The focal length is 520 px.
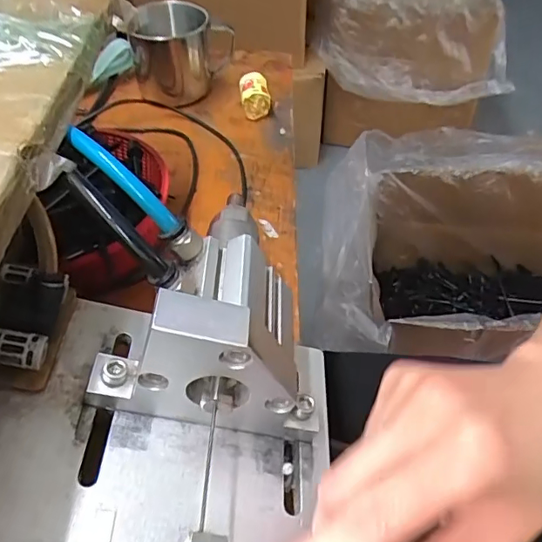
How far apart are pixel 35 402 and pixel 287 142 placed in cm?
30.9

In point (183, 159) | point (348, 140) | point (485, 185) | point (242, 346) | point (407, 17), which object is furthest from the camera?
point (348, 140)

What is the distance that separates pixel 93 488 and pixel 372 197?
77.8 cm

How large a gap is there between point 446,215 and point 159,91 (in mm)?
651

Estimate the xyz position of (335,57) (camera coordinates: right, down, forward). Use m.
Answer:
(0.173, -0.577, 1.412)

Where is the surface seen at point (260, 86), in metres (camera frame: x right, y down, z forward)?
(-0.010, -0.165, 0.466)

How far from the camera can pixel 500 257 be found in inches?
41.35

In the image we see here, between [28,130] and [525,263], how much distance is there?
1.036 metres

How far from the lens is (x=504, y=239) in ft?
3.298

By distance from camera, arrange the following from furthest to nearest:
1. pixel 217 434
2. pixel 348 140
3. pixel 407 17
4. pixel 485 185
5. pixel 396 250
pixel 348 140 > pixel 407 17 > pixel 396 250 > pixel 485 185 > pixel 217 434

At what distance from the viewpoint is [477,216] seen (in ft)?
3.158

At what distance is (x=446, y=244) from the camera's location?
3.401ft

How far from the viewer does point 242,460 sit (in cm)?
24.0

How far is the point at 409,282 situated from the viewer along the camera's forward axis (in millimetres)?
1011

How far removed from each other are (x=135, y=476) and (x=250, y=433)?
56mm

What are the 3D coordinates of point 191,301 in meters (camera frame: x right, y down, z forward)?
(-0.031, 0.012, 0.204)

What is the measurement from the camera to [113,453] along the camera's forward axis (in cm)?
22.3

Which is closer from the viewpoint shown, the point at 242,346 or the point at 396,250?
the point at 242,346

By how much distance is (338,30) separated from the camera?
4.444 feet

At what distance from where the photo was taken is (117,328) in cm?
26.3

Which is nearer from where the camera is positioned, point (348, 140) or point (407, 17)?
point (407, 17)

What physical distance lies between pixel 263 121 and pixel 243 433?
0.306 meters

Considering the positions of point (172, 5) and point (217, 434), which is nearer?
point (217, 434)
